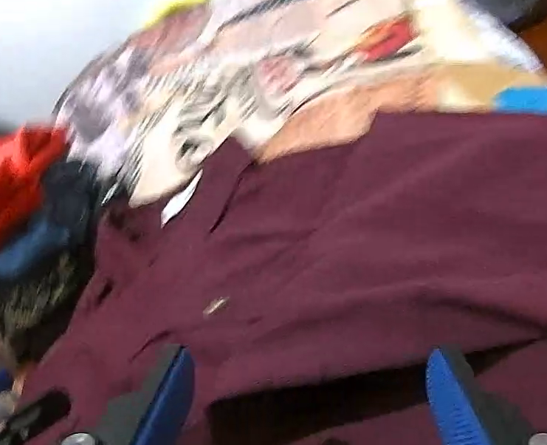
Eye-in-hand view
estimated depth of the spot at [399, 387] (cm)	17.2
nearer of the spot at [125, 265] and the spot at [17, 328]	spot at [125, 265]
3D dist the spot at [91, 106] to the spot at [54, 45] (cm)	96.9
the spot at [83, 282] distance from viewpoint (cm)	52.3
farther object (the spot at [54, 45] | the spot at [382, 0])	spot at [54, 45]
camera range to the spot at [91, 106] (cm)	79.5
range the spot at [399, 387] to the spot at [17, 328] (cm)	55.0
